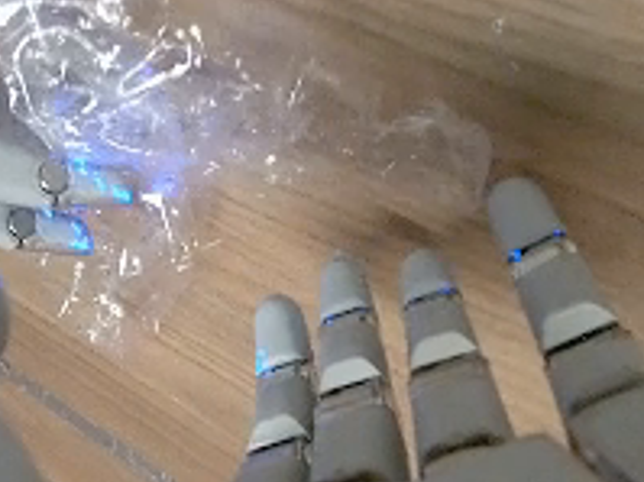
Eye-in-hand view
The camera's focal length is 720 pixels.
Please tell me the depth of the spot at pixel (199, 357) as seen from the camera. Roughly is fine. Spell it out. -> thirteen inches
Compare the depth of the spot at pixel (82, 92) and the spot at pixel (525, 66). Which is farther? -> the spot at pixel (82, 92)
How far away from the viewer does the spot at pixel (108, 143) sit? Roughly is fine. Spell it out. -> nine inches
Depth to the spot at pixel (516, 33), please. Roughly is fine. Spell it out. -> eight inches
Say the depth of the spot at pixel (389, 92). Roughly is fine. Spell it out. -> eight inches
